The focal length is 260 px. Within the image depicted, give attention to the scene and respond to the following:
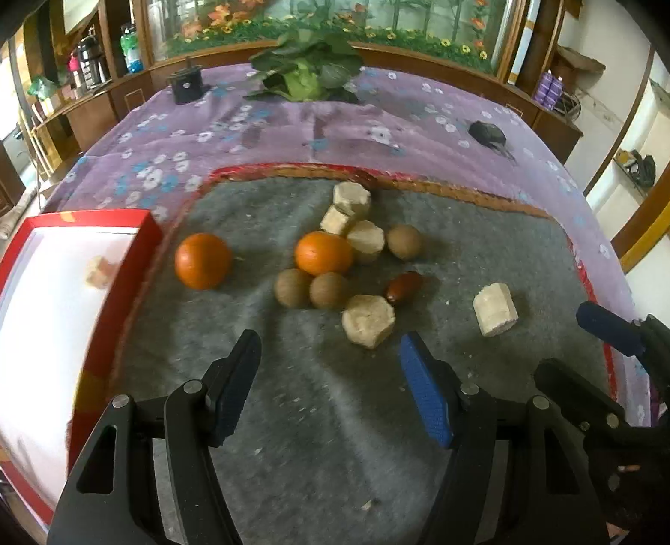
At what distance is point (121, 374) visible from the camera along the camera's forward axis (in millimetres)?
114

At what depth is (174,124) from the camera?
11.54 inches

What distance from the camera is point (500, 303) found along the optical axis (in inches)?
5.57

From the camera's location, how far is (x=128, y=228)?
0.561 ft

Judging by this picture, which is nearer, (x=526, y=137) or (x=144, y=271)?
(x=144, y=271)

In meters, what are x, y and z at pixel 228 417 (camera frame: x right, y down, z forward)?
(-0.033, 0.045, 0.068)

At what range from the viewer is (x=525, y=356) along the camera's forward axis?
145 millimetres

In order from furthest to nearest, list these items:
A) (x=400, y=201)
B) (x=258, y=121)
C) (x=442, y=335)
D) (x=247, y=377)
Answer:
1. (x=258, y=121)
2. (x=400, y=201)
3. (x=442, y=335)
4. (x=247, y=377)

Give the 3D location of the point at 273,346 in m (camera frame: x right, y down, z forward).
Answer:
(-0.034, 0.041, 0.140)

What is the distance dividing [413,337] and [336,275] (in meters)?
0.052

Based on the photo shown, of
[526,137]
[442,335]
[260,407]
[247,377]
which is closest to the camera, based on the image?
[247,377]

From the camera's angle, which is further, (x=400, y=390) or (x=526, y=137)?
(x=526, y=137)

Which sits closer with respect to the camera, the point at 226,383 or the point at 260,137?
the point at 226,383

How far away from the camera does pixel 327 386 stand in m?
0.130

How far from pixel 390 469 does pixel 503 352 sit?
0.347 ft

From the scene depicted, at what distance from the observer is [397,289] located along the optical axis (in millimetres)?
154

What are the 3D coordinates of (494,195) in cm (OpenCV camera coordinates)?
(16.4, -7.9, 22.8)

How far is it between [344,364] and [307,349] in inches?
0.86

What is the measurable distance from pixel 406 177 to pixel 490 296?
0.428 feet

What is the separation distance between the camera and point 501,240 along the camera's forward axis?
201mm

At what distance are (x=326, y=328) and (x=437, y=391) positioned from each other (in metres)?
0.084

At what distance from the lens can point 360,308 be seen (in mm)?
141

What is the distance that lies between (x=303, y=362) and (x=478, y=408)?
0.095 m
